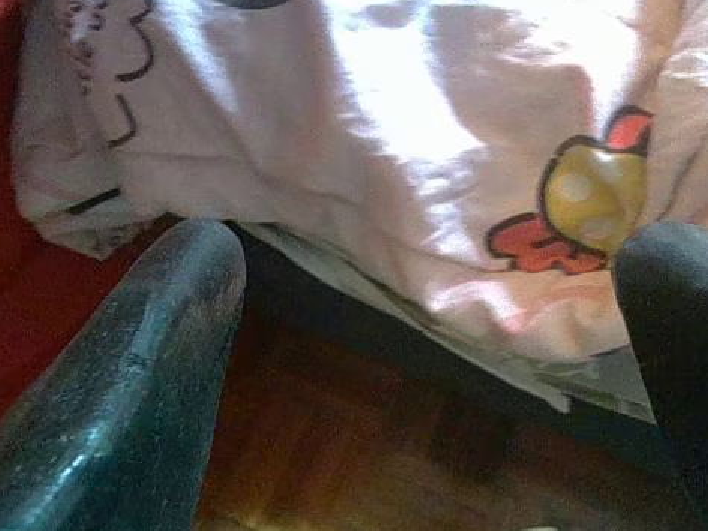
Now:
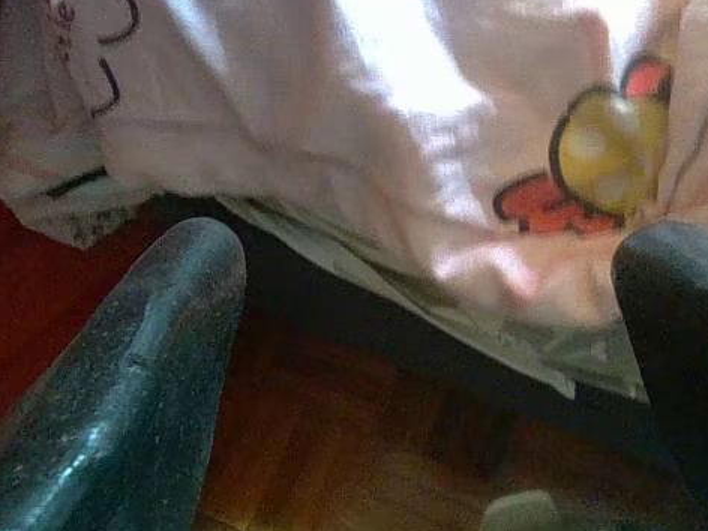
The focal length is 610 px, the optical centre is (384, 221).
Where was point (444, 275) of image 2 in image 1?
[437, 308]
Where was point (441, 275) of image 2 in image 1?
[434, 307]
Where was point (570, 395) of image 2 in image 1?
[565, 410]
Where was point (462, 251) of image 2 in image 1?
[454, 286]
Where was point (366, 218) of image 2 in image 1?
[367, 249]
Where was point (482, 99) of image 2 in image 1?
[475, 144]
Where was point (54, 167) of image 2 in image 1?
[74, 187]
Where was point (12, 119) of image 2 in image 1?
[34, 141]
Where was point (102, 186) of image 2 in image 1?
[119, 205]
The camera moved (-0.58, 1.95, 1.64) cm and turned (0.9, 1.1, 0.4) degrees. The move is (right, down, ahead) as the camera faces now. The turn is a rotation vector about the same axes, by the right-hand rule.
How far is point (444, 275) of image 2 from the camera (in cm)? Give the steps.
In image 1: (437, 308)
Lens distortion: small
Corrected for the turn = (437, 308) rotated by (-0.9, -1.1, -0.4) degrees = (426, 317)
Disparity in y = 317 - 275 = 42 px
Pixels from centre = 317 - 221 = 96 px
Depth = (focal length × move down - pixels from centre × move ahead) / disparity = (610 × 1.95 - 96 × 1.64) / 42 = (1189.5 - 157.44) / 42 = 1032.06 / 42 = 24.6 cm
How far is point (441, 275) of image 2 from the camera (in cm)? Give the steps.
In image 1: (434, 307)
Lens distortion: small
Corrected for the turn = (434, 307) rotated by (-0.9, -1.1, -0.4) degrees = (423, 316)
Disparity in y = 316 - 275 = 41 px
Pixels from centre = 316 - 221 = 95 px
Depth = (focal length × move down - pixels from centre × move ahead) / disparity = (610 × 1.95 - 95 × 1.64) / 41 = (1189.5 - 155.8) / 41 = 1033.7 / 41 = 25.2 cm
